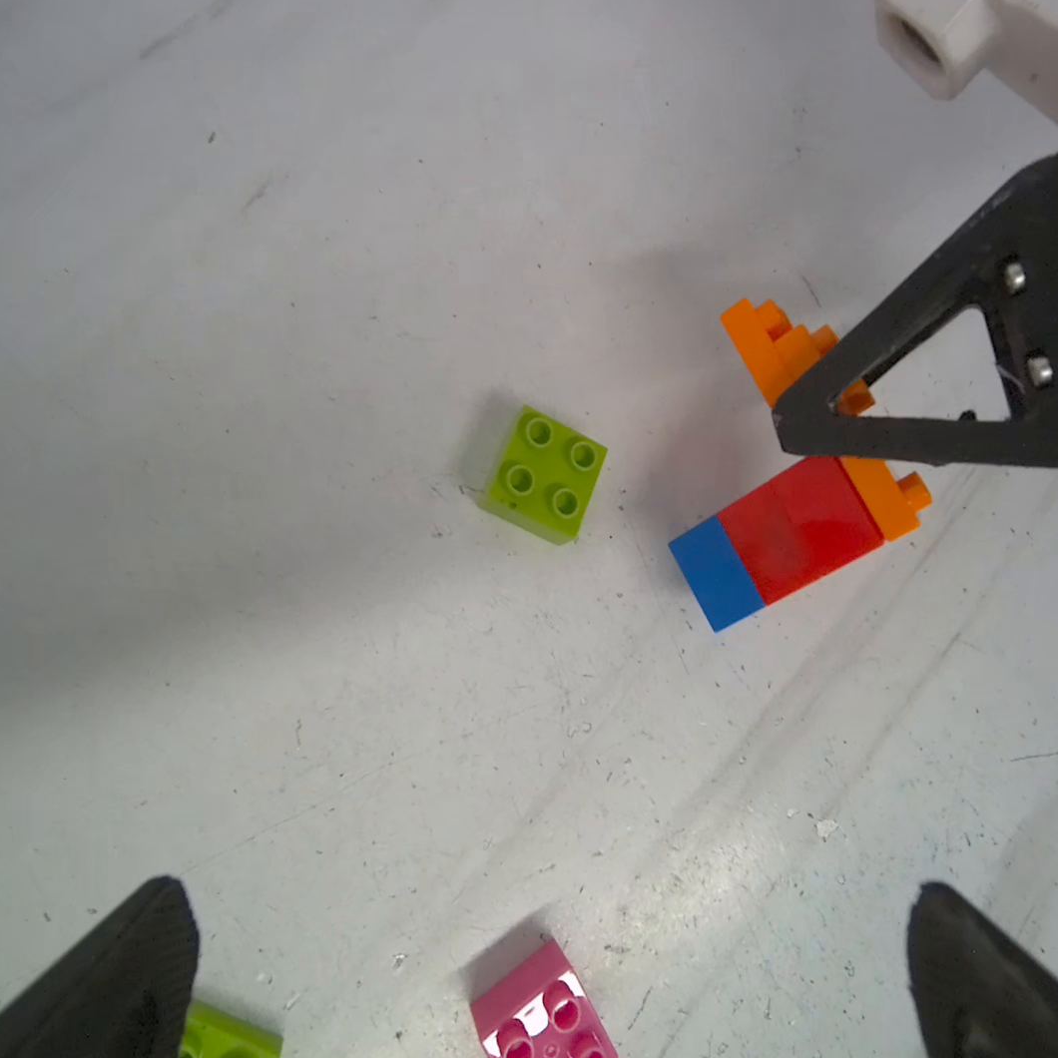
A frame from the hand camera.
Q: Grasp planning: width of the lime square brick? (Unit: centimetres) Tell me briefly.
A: Around 3 cm, I'd say.
